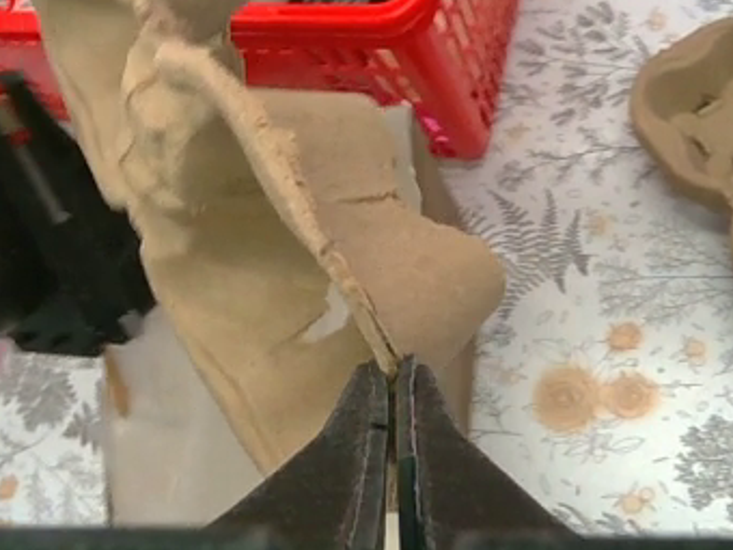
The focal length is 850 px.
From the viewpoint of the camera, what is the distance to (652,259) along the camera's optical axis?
559mm

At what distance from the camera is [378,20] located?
0.399 meters

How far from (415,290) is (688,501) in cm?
42.4

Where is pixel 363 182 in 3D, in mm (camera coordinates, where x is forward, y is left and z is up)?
(163, 0, 18)

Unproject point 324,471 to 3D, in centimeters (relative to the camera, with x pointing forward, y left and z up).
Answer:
(9.6, 0.5, -2.2)

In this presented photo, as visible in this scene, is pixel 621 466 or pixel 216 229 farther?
pixel 621 466

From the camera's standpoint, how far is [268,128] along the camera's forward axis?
5.59 inches

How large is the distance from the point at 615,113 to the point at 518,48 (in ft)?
0.315

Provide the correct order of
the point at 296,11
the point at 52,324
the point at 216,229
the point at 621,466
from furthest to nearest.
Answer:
the point at 621,466
the point at 296,11
the point at 52,324
the point at 216,229

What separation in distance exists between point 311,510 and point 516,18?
2.042 feet

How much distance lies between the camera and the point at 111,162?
0.218 metres

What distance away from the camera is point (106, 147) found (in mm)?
221

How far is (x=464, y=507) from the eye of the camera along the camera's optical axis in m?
0.084

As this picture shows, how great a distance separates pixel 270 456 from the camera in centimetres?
20.8

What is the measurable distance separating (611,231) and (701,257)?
0.062 metres

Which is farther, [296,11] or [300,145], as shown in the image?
[296,11]

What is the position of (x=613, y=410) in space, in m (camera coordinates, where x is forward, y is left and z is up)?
(0.541, -0.160, -0.088)

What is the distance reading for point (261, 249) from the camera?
21.8 centimetres

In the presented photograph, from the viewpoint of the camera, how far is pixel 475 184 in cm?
62.4

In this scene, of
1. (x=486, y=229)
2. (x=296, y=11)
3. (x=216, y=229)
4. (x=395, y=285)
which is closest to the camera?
(x=395, y=285)

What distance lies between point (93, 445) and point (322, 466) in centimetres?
63.1

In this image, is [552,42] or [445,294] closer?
[445,294]
